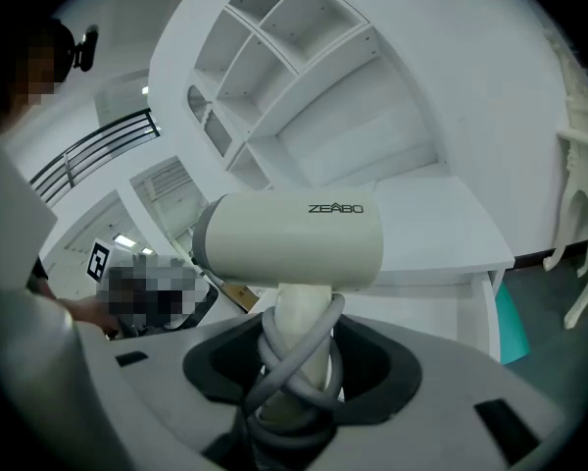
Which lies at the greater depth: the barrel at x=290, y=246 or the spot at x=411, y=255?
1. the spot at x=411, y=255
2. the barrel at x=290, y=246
1.
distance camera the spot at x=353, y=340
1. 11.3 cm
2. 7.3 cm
2.
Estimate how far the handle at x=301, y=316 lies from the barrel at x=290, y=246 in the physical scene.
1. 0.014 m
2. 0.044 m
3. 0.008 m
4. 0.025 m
2.
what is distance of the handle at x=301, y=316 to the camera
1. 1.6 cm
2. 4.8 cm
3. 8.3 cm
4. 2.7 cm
3.
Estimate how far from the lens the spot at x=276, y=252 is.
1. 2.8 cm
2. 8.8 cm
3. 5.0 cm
2.
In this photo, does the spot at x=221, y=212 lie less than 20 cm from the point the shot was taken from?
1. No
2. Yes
2.
